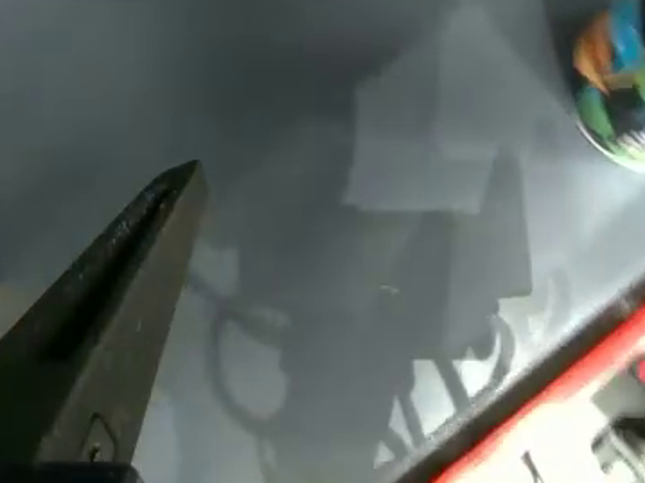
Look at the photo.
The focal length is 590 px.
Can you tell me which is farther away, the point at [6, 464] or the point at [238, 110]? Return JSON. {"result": "point at [238, 110]"}
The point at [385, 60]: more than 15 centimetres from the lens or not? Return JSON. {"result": true}
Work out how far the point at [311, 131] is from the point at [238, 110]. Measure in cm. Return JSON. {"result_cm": 2.5}
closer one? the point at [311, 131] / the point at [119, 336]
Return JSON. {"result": "point at [119, 336]"}
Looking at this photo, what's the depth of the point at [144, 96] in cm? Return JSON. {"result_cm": 19.8}
